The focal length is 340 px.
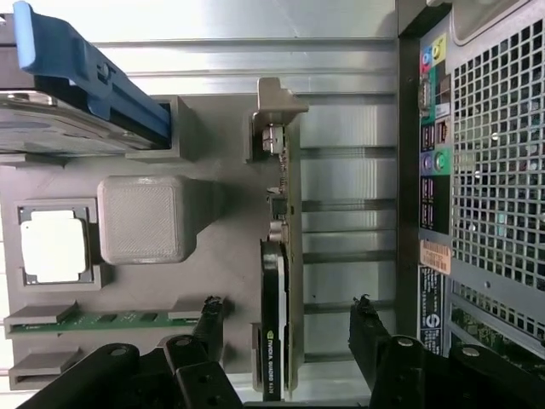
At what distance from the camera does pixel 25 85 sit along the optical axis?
9.2cm

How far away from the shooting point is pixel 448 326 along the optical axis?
0.787ft

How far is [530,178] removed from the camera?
0.141 meters

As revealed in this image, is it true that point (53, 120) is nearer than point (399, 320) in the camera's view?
Yes

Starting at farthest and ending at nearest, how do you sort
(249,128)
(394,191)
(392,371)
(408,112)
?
(394,191) → (408,112) → (249,128) → (392,371)

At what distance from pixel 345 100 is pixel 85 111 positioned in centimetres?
18.6

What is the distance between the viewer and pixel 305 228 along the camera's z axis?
0.256 m

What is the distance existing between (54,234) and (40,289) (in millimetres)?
42

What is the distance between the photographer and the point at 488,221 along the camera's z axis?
6.61 inches

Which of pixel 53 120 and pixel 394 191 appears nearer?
pixel 53 120

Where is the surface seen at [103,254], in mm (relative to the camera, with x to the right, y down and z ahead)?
(-54, 15, 108)

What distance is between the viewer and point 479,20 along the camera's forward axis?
0.565ft

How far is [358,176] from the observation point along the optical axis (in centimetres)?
25.3

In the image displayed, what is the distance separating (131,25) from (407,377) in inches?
10.75

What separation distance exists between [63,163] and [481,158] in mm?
265

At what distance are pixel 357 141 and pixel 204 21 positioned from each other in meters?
0.143

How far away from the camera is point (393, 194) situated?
0.835 ft

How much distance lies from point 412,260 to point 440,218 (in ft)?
0.144

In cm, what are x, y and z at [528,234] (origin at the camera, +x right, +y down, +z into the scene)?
(11.1, 1.1, 14.3)

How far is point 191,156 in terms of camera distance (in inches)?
9.09

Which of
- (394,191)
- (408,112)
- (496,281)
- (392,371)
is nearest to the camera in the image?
(392,371)

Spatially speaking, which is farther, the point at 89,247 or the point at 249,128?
the point at 89,247

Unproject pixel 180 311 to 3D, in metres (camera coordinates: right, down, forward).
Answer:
(-0.063, 0.071, 0.231)
